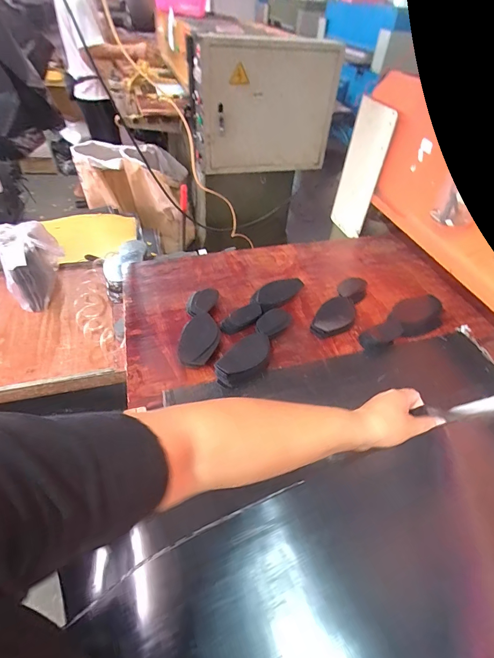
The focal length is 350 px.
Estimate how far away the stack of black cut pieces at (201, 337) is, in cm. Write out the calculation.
Endpoints: (199, 313), (199, 367)
Physical size ≈ 9.8 cm
Size in pixels = 367 − 313 = 54 px
Distance = focal length × physical size ÷ size in pixels = 350 × 9.8 ÷ 54 = 63.5 cm
